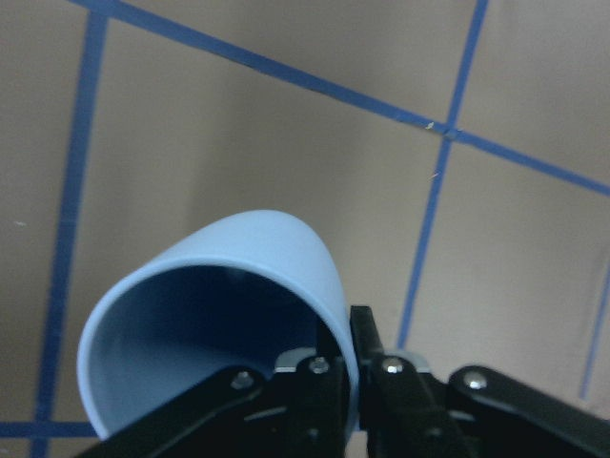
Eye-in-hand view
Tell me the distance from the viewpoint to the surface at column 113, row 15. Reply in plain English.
Measured from the camera, the surface at column 113, row 15 is 232 mm away.

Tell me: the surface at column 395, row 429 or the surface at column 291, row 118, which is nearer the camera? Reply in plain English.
Looking at the surface at column 395, row 429 and the surface at column 291, row 118, what sits nearer the lens is the surface at column 395, row 429.

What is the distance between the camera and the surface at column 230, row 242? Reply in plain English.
In camera coordinates, the surface at column 230, row 242 has a depth of 144 mm.

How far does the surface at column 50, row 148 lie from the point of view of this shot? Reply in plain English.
The estimated depth of the surface at column 50, row 148 from the camera is 228 mm.

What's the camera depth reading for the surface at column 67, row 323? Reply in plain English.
The surface at column 67, row 323 appears at a camera distance of 248 mm.

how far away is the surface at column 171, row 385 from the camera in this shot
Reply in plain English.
Seen from the camera, the surface at column 171, row 385 lies at a depth of 164 mm.

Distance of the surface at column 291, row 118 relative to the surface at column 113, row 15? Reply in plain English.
Measured in 3D, the distance from the surface at column 113, row 15 to the surface at column 291, row 118 is 116 mm.

